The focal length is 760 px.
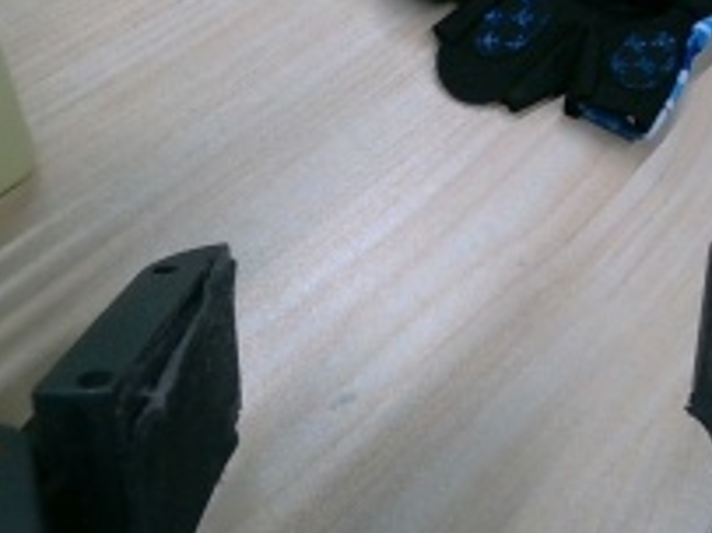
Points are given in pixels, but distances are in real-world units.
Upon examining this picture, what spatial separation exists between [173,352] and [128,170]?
0.247 feet

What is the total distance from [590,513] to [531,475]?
0.036ft

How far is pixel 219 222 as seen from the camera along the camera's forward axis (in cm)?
14.0

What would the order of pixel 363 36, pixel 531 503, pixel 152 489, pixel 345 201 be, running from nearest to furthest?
1. pixel 152 489
2. pixel 531 503
3. pixel 345 201
4. pixel 363 36

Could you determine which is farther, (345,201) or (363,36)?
(363,36)

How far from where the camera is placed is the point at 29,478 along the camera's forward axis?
6.4 centimetres

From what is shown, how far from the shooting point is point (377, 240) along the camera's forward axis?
14.1 cm

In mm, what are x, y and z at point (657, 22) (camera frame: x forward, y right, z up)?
(161, 66, 54)

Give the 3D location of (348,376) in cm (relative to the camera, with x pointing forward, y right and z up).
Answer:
(12.8, -0.1, -1.8)

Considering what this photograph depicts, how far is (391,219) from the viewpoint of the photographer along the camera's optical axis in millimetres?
144

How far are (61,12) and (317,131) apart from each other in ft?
0.20

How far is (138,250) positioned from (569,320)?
0.08 m

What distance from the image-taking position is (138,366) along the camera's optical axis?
0.234ft

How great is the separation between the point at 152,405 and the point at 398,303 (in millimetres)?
70

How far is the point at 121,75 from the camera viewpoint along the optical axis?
0.15 m

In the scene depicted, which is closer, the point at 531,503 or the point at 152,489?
the point at 152,489

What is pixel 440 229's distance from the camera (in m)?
0.14

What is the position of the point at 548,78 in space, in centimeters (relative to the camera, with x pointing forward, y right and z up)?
(15.9, 4.1, 4.0)

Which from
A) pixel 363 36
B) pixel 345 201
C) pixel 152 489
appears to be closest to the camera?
pixel 152 489

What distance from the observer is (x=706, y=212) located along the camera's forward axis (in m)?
0.15

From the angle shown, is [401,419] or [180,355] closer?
[180,355]

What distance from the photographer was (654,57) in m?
0.15
